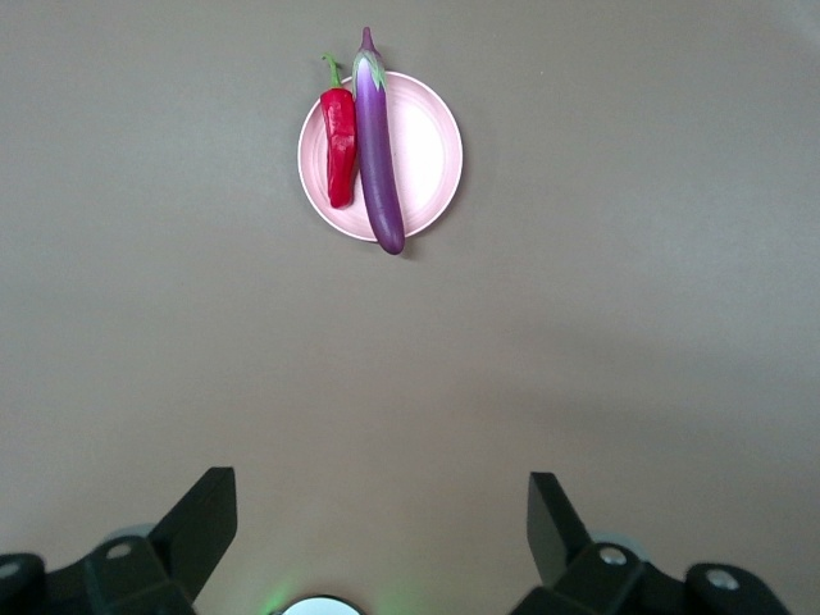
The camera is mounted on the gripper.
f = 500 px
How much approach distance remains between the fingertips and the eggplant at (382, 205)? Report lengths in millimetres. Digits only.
419
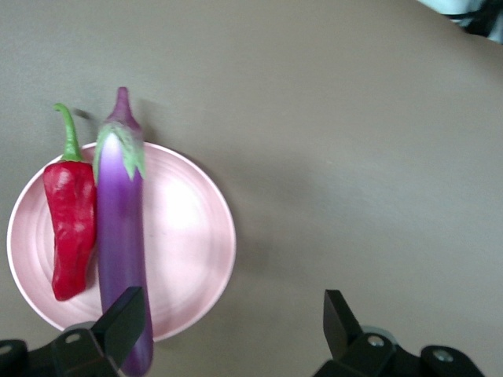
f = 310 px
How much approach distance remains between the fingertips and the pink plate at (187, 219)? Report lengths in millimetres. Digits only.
141
